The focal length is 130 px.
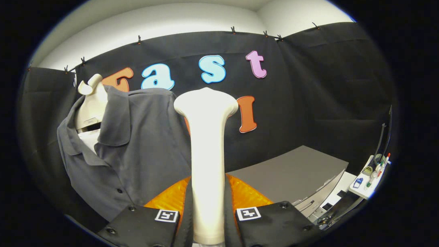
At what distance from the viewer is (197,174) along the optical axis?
0.109 metres

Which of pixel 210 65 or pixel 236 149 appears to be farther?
pixel 236 149

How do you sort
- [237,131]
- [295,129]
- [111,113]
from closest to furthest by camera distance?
[111,113] < [237,131] < [295,129]

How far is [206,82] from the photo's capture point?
0.927 meters

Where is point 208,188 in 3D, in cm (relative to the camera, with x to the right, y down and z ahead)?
(-0.8, 6.6, 10.2)

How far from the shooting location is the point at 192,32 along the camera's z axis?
2.814ft

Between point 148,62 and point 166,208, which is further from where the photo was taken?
point 148,62

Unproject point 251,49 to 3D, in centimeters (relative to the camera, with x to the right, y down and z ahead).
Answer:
(31.3, -78.0, 102.2)

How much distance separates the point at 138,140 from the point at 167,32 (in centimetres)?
111.5

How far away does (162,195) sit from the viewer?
87 millimetres

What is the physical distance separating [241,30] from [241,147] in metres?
1.316

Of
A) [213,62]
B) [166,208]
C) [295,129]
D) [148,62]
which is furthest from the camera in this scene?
[295,129]

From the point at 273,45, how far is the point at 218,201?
1.559 metres

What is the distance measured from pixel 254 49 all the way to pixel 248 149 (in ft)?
3.488

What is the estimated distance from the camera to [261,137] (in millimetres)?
1153

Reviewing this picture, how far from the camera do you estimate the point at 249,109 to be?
107.6 cm

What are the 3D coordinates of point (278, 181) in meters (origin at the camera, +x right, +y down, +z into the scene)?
(0.205, 0.227, 0.381)

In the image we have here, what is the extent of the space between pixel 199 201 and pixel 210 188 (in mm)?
18

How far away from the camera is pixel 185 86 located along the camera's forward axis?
881 millimetres

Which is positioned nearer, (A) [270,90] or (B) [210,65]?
(B) [210,65]

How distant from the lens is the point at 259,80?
3.538ft

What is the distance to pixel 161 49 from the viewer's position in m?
0.779

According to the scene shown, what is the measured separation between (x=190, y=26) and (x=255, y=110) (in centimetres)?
106.6
